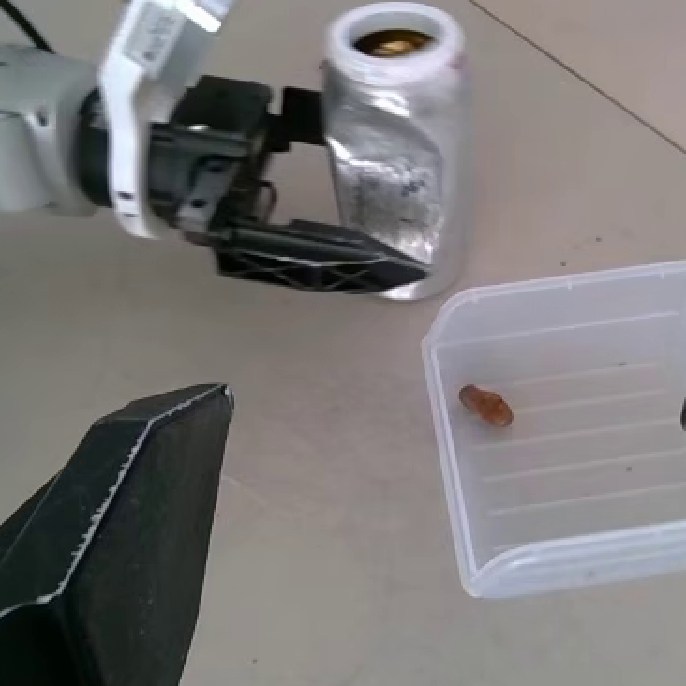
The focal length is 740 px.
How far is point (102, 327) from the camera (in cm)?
31.8
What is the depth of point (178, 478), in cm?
8.2
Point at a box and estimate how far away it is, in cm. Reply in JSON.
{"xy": [585, 493], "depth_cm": 25.4}
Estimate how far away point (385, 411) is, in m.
0.285
